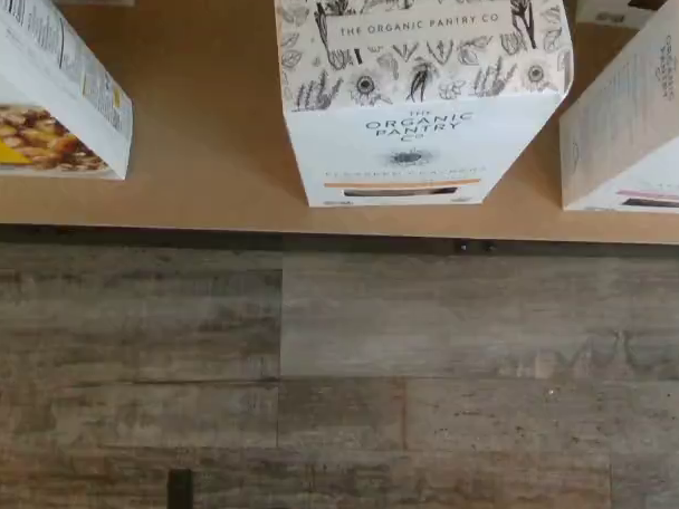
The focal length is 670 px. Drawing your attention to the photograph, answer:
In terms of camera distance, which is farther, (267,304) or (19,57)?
(267,304)

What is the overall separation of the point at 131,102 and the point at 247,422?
247mm

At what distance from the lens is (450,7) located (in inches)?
11.11

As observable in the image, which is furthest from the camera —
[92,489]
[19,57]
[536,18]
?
[92,489]

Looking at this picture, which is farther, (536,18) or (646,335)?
(646,335)

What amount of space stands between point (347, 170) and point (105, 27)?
0.777 ft

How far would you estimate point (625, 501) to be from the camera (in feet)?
1.615

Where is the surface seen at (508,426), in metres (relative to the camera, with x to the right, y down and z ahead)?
(0.127, 0.129, 0.504)

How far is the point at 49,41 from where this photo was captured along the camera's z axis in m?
0.337

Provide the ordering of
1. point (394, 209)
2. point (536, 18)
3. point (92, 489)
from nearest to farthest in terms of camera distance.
point (536, 18) < point (394, 209) < point (92, 489)

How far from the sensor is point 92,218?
1.522ft

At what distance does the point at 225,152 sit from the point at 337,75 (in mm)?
201

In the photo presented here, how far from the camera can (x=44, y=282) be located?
1.741ft

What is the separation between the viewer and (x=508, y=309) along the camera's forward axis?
0.520 m

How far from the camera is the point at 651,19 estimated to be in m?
0.321

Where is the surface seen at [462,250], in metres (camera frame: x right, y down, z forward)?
(0.095, -0.003, 0.517)

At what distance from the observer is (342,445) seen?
504 millimetres

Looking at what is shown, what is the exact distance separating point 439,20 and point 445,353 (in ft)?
0.960

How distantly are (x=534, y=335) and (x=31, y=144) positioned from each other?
37.0cm

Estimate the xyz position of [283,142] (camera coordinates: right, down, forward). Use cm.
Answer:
(-3.9, -7.8, 47.0)

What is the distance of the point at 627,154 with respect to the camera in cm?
34.9

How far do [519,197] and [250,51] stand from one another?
0.214m

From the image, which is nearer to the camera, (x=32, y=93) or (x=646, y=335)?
(x=32, y=93)
